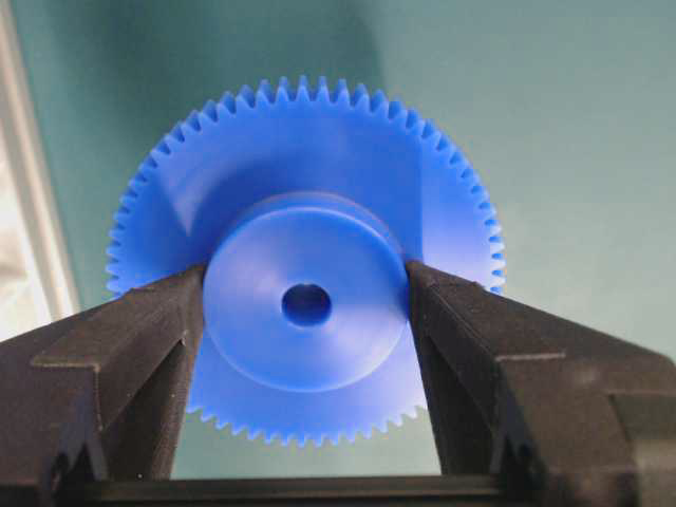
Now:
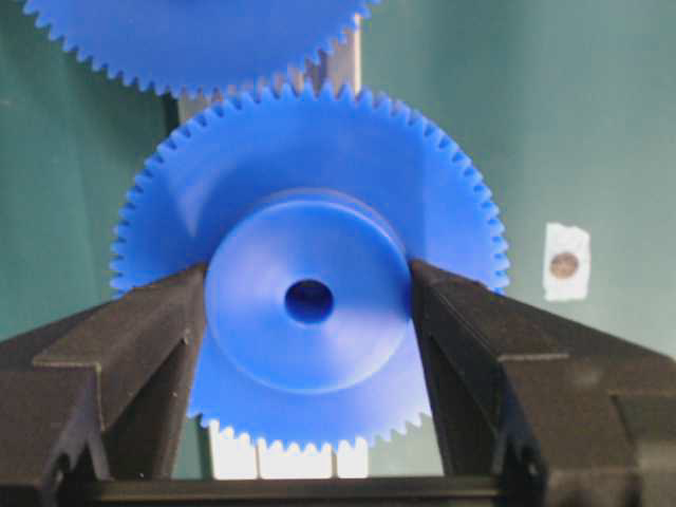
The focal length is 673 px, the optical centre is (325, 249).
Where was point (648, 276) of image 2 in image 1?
hidden
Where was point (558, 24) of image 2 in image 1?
out of view
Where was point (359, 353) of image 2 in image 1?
moved
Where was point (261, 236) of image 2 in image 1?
moved
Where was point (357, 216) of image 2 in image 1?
moved
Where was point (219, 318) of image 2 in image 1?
moved
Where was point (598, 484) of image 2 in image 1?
on the gripper
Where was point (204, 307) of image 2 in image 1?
moved
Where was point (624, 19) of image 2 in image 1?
out of view
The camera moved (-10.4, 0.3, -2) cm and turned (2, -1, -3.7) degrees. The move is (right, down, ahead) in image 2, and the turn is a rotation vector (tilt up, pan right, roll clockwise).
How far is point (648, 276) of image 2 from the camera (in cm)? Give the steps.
Same point in image 1: hidden, so can't triangulate
Depth by eye ≈ 27.5 cm
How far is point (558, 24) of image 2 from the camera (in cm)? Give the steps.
Same point in image 1: out of view, so can't triangulate
Depth by eye ≈ 24.3 cm
